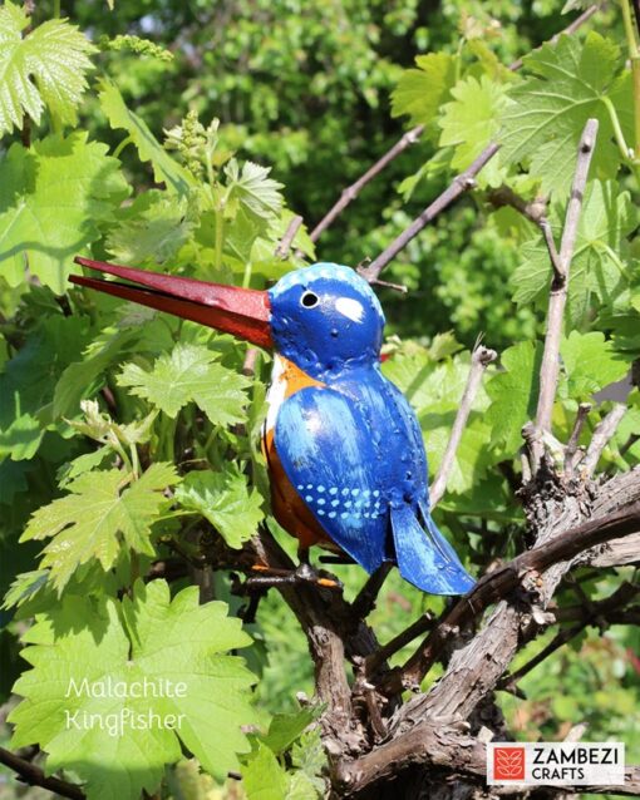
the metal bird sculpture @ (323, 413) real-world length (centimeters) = 23.4
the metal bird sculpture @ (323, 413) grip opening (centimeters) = 6.7
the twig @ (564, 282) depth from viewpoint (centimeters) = 88.8
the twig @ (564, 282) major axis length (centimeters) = 18.4
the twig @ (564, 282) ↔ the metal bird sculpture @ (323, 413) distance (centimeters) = 17.8
